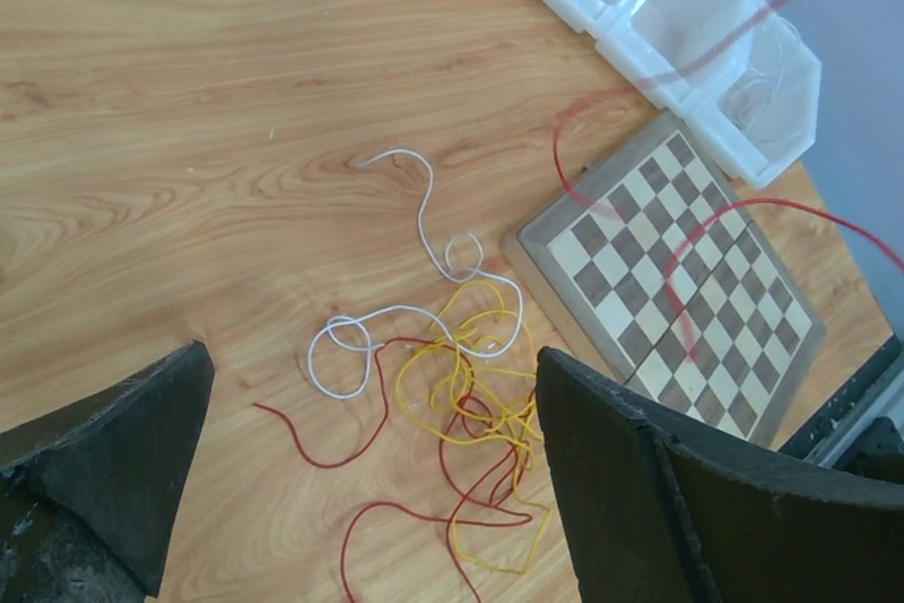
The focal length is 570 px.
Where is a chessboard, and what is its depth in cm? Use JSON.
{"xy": [588, 254], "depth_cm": 46.1}
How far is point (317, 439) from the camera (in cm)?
34.7
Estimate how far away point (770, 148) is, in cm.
59.2
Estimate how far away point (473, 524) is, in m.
0.38
